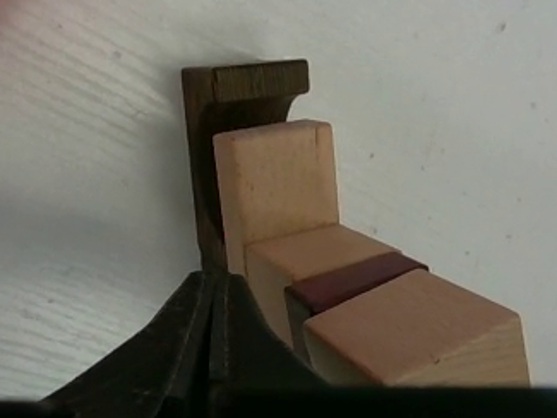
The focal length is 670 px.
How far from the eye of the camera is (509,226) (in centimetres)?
28.3

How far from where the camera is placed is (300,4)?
0.728 ft

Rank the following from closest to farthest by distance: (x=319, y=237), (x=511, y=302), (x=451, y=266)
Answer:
(x=319, y=237) < (x=451, y=266) < (x=511, y=302)

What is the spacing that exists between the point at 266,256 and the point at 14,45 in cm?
9.5

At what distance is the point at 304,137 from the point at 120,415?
0.395 feet

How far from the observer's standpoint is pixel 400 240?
0.26 meters

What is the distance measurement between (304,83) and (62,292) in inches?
3.86

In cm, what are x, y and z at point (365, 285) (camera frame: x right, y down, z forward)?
(1.9, 1.6, 14.5)

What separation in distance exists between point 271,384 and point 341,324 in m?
0.05

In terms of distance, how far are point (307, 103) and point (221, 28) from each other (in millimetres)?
40

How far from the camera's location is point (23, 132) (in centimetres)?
19.2

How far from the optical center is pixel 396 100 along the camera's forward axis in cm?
24.5

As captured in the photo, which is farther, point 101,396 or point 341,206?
point 341,206

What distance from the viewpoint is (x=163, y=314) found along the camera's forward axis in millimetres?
116

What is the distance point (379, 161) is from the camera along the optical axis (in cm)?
24.7

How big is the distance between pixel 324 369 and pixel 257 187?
62 millimetres

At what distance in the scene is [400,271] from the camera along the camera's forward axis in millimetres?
151

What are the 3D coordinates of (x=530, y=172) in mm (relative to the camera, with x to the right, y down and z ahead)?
(104, -15, 280)

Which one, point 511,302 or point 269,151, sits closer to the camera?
point 269,151

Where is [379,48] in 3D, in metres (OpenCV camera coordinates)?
(0.036, -0.057, 0.238)

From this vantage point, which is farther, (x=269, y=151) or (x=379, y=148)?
(x=379, y=148)

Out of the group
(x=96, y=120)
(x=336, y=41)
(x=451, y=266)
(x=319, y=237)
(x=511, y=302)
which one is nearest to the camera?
(x=319, y=237)

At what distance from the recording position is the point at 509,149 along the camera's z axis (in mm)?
273
